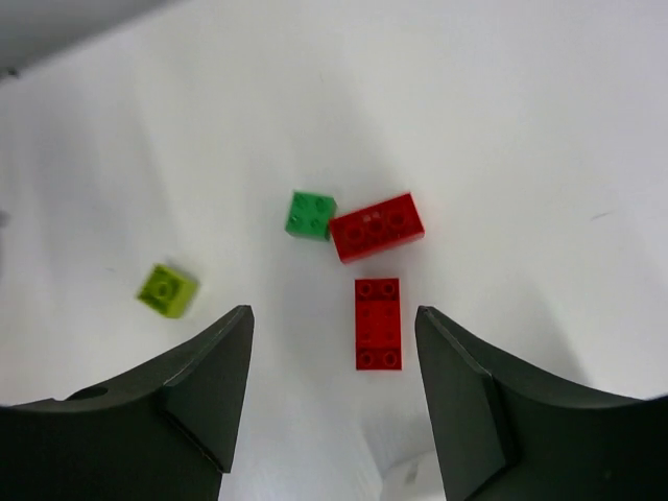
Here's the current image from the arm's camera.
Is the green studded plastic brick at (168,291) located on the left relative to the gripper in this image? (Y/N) Y
